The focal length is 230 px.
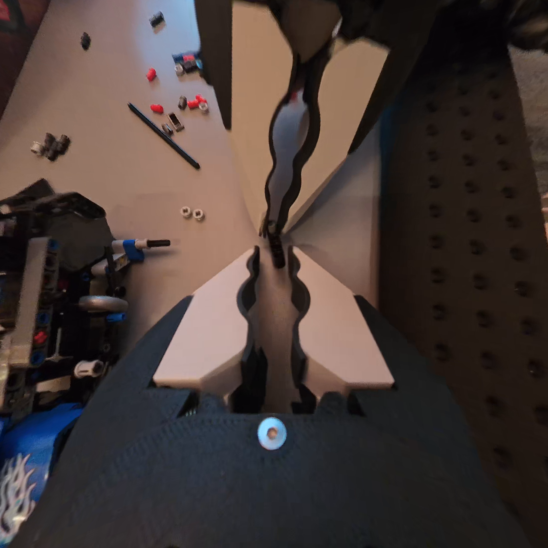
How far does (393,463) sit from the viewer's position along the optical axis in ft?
0.147

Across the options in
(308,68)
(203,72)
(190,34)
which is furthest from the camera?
(190,34)

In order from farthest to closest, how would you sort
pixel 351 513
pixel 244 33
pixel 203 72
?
pixel 203 72, pixel 244 33, pixel 351 513

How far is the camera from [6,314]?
0.312 ft

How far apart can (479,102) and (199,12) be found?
0.659 ft

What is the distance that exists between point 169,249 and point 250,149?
0.094 metres

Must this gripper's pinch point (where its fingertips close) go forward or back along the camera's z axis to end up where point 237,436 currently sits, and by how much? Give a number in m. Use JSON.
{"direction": "back", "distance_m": 0.103}

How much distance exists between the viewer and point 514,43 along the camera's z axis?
180 mm

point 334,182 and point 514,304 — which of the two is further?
point 334,182

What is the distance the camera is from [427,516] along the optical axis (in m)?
0.039

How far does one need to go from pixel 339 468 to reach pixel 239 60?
0.444ft

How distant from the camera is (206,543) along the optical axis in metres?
0.036

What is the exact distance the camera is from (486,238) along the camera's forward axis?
0.140 metres

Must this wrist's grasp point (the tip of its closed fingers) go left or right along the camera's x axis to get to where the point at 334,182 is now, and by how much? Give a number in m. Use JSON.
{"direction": "right", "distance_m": 0.047}

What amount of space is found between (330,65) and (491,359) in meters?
0.162

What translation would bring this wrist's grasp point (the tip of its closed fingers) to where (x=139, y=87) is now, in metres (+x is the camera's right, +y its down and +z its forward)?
(-0.125, -0.158, 0.061)

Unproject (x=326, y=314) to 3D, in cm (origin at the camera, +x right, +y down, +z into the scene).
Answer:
(1.9, 1.5, 8.5)

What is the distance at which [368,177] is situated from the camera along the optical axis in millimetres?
179

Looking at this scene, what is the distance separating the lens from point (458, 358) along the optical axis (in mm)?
122

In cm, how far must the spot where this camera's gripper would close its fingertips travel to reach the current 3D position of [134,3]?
32.8

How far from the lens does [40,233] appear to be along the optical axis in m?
0.108

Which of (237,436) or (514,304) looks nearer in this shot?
(237,436)

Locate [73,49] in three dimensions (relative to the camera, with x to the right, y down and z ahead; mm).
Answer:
(-201, -225, 230)

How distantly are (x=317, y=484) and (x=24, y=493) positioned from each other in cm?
11.1

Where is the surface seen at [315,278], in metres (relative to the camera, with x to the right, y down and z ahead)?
(0.019, 0.002, 0.104)

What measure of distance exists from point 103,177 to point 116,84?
10.3cm
